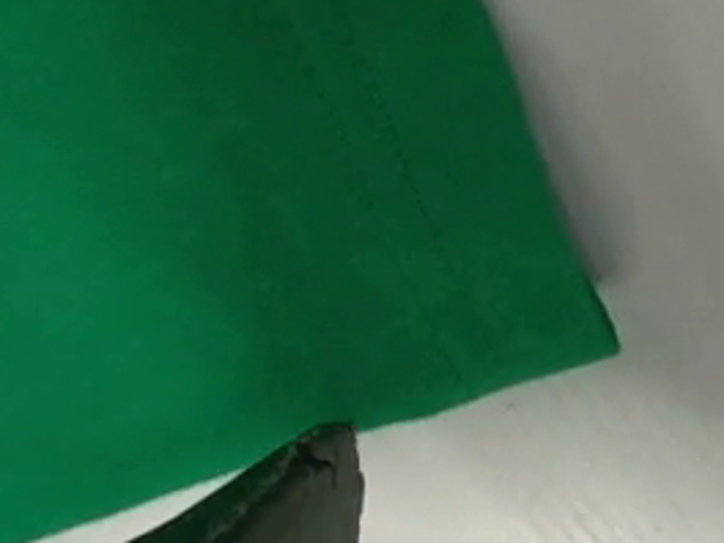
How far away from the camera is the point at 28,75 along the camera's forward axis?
153mm

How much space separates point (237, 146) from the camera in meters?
0.149

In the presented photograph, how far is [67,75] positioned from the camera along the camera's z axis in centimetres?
15.1

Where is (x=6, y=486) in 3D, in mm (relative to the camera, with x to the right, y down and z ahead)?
(-55, 34, 200)

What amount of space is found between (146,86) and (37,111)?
1.6cm

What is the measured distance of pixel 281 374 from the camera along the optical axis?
168 mm

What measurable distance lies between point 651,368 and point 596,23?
0.153 feet

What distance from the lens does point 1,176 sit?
0.164 meters

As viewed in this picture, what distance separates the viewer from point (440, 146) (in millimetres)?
139

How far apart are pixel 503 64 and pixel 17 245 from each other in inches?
2.93

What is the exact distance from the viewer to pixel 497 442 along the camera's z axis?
16.3 centimetres

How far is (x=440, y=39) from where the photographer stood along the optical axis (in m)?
0.132

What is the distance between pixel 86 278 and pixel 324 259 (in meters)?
0.035

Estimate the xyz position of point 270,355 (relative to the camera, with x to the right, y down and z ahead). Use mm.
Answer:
(-12, 11, 166)

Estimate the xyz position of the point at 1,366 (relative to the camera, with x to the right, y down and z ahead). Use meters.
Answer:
(-0.051, 0.014, 0.184)

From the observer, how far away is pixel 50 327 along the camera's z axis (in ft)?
0.578

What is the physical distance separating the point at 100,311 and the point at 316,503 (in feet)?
0.182
